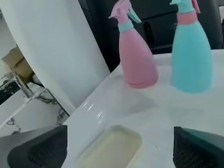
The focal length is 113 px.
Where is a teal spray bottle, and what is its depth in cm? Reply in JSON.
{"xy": [191, 40], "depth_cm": 15.9}
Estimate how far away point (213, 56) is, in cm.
22.9
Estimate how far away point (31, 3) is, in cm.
27.7
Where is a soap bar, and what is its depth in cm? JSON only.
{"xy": [109, 154], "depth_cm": 15.2}
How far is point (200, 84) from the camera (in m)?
0.18
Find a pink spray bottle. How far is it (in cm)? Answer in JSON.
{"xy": [133, 48], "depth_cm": 23.2}
